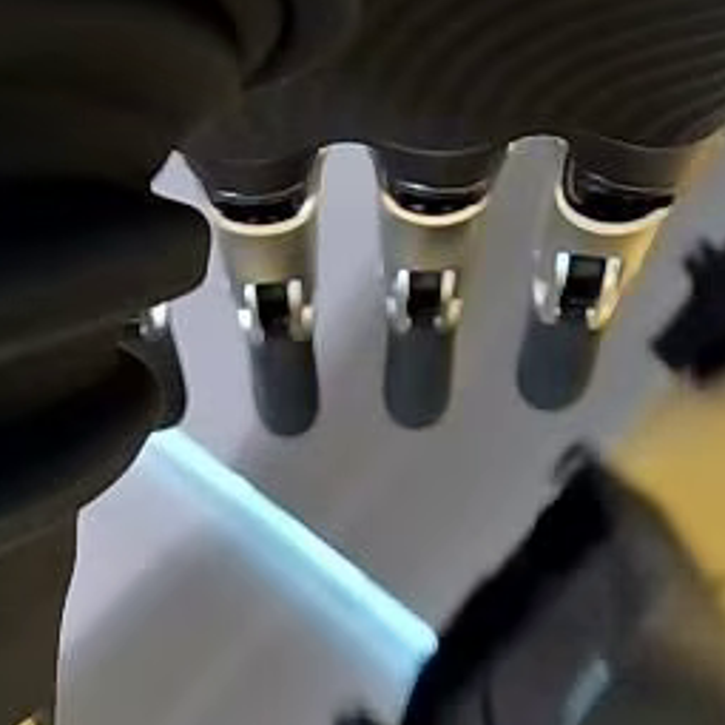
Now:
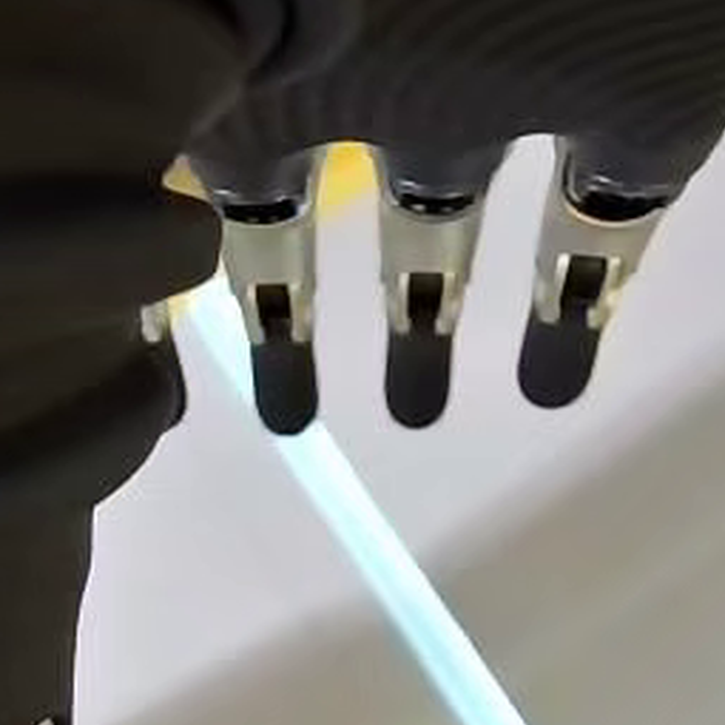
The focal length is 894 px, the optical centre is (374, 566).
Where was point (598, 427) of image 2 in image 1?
[340, 317]
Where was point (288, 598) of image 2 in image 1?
[146, 524]
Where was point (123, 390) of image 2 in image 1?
on the gripper
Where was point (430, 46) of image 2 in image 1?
on the gripper
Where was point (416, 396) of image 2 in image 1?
on the gripper
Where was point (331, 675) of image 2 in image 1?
[199, 571]
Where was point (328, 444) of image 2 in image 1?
hidden
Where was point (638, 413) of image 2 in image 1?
[366, 297]
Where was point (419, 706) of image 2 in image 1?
[274, 572]
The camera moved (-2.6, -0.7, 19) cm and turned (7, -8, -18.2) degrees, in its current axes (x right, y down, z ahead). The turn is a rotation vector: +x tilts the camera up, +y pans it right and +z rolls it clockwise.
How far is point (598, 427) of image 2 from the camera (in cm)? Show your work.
Match in image 1: (340, 317)
Lens distortion: small
Without the rotation = (340, 317) rotated by (-7, 8, 18.2) degrees = (524, 449)
Shift in x = 524 - 598 = -74 px
Pixels from centre = 524 - 374 = 150 px
Depth = (focal length × move right - pixels from centre × move ahead) / shift = (894 × (-2.6) - 150 × 19) / (-74) = (-2324.4 - 2850) / (-74) = -5174.4 / (-74) = 69.9 cm
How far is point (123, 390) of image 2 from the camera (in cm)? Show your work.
Match in image 1: it moves with the camera, so can't triangulate
Depth by eye ≈ 6.7 cm
